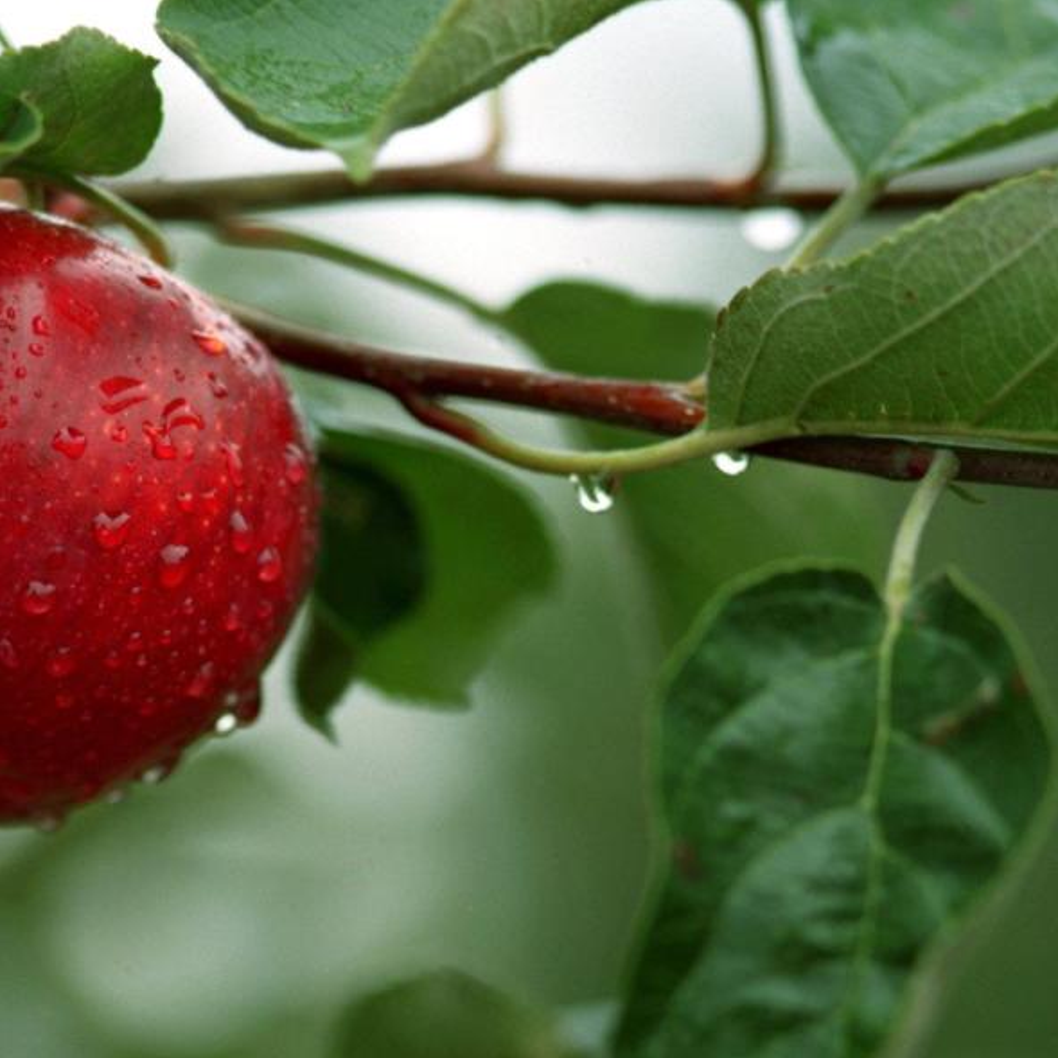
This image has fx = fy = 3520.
How far does the green leaf at x=812, y=900 lie from the point of view of this shot?
Answer:
roughly 39.7 centimeters
Length of the leaf stem at x=590, y=460 (longest side)?
Answer:
roughly 4.2 centimeters
Next, the distance between the leaf stem at x=590, y=460 and the green leaf at x=812, y=900.
Answer:
roughly 5.7 centimeters
